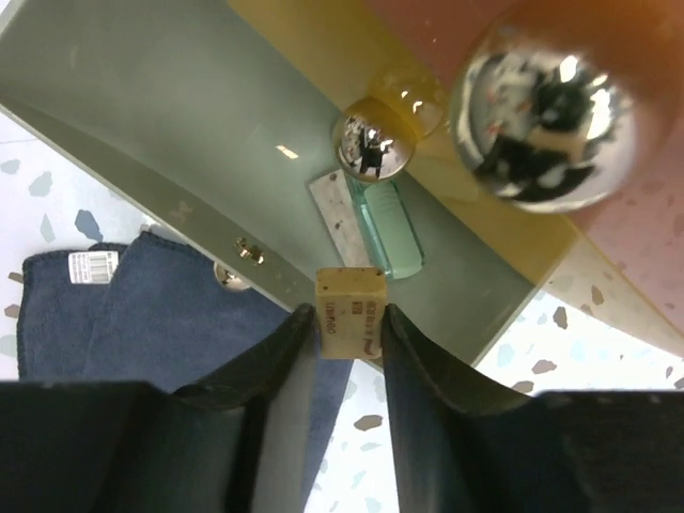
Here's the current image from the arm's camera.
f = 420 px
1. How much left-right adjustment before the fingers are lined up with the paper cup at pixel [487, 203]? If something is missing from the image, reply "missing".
missing
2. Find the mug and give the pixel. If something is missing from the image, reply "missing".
missing
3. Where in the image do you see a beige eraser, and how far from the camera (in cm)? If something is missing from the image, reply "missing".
[352, 310], 13.3 centimeters
